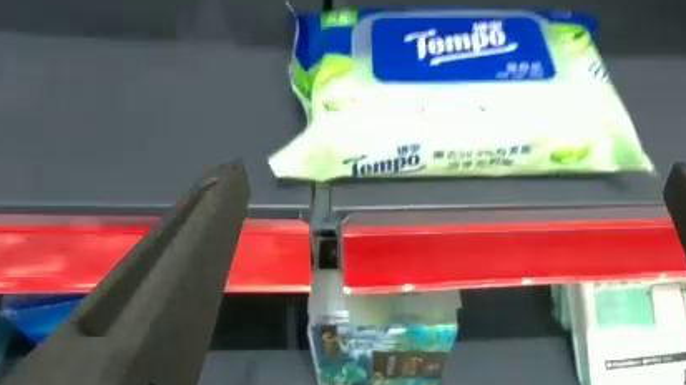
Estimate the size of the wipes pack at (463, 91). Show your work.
True span ≈ 16.8 cm
Endpoints: (298, 96), (613, 88)
Apparent span = sqrt((613 - 298)^2 + (96 - 88)^2) = 315 px
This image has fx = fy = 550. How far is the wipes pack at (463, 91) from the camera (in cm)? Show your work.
Depth = focal length * true span / apparent span = 550 * 16.8 / 315 = 29.3 cm
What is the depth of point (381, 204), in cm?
28.9
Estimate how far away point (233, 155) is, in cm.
30.3
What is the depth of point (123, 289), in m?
0.084
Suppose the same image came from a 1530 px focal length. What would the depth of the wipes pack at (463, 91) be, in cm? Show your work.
Depth = focal length * true span / apparent span = 1530 * 16.8 / 315 = 81.6 cm
